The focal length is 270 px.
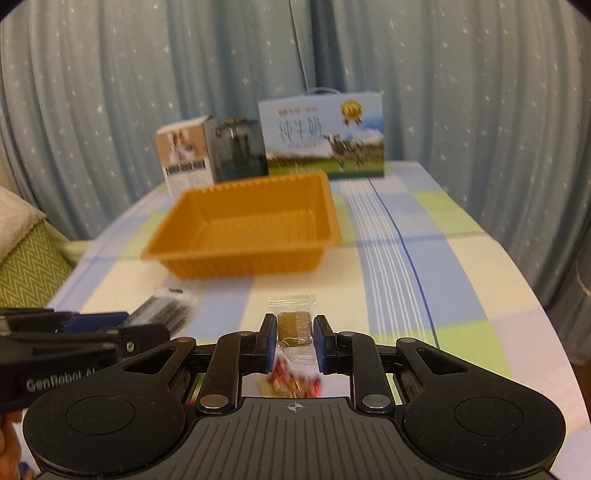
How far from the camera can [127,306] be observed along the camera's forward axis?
1.160ft

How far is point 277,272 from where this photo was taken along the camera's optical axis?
1.219ft

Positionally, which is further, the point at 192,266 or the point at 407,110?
the point at 407,110

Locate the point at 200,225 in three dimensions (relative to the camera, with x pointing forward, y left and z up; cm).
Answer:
(50.4, 18.3, 5.7)

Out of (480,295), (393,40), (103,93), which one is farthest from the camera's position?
(103,93)

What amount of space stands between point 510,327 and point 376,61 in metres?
0.738

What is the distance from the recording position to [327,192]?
1.359 feet

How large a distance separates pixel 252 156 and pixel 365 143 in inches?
10.44

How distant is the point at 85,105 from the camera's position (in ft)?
2.225

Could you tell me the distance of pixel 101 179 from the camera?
902 mm

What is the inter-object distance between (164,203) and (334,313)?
1.812 feet

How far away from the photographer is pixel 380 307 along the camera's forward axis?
310mm

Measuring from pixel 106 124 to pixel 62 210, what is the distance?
57.4 centimetres

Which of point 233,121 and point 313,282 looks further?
point 233,121

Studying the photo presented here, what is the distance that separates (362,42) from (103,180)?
106.4 centimetres

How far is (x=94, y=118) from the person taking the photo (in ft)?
2.334

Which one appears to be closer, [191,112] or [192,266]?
[192,266]

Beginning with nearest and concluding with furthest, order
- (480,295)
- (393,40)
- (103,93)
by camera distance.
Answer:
(480,295)
(393,40)
(103,93)

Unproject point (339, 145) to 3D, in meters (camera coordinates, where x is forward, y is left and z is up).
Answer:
(0.585, -0.098, 0.248)

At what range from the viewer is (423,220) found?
0.445 meters

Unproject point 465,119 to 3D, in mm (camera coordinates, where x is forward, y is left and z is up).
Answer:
(654, -521, 419)

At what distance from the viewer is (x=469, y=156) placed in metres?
0.719

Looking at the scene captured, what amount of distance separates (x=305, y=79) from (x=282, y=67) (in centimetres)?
7.1
